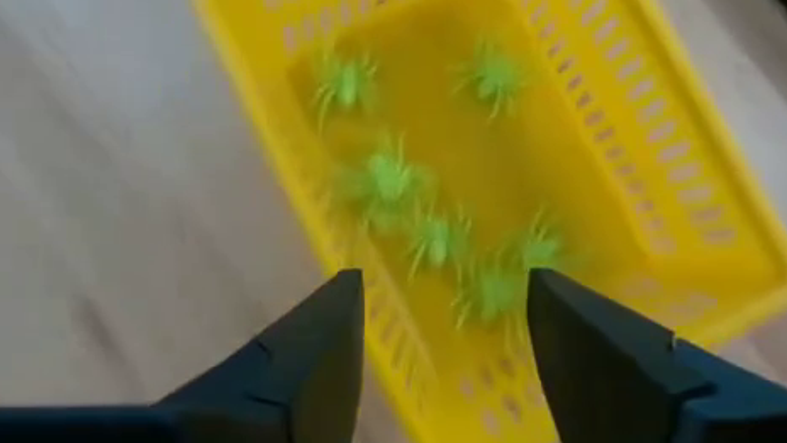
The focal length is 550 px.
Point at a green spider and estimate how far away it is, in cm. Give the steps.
Location: (491, 75)
Edges: (471, 62), (512, 99)
Span in the image = √((512 − 471)² + (99 − 62)²) = 55 px
Real span ≈ 2.1 cm
Distance = focal length × real span / span in the image = 550 × 2.1 / 55 = 21.0 cm
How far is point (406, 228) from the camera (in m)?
0.195
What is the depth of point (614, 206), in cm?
19.8
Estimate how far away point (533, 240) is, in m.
0.197
